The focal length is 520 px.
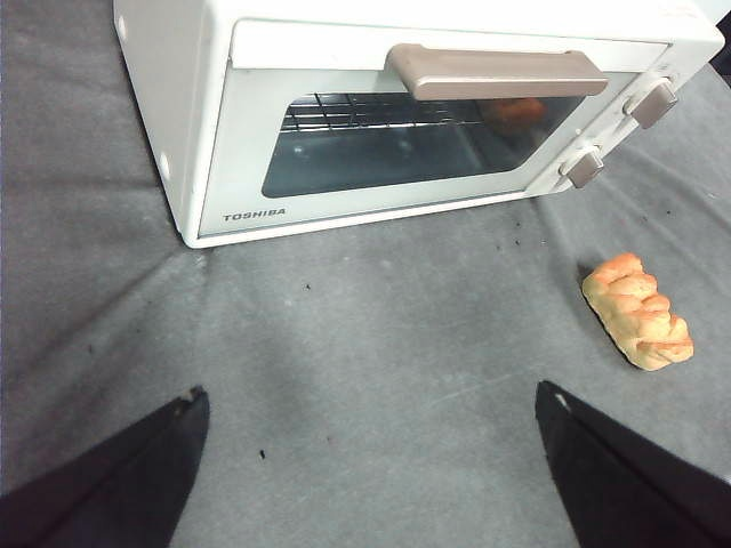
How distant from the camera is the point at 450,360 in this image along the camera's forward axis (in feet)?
1.30

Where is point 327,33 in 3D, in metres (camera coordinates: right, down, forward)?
(-0.020, -0.102, 0.220)

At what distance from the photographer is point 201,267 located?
35.7cm

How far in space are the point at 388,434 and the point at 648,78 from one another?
0.31m

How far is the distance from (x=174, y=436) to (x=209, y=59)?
167 mm

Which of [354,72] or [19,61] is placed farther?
[19,61]

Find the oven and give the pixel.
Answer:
(376,107)

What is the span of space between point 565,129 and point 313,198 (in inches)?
8.07

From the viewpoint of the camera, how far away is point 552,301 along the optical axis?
0.47m

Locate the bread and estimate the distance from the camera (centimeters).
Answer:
[636,309], 44.0 centimeters

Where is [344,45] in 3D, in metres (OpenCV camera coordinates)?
(-0.013, -0.101, 0.228)

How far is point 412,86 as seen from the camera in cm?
23.5

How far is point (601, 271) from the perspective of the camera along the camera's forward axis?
18.48 inches

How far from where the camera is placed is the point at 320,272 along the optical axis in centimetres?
39.0

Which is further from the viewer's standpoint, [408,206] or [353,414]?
[408,206]

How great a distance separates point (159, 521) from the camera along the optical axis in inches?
3.92

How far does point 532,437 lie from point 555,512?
0.168 feet

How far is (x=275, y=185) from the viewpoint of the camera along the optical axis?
12.34 inches

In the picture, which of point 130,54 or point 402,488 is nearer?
point 402,488
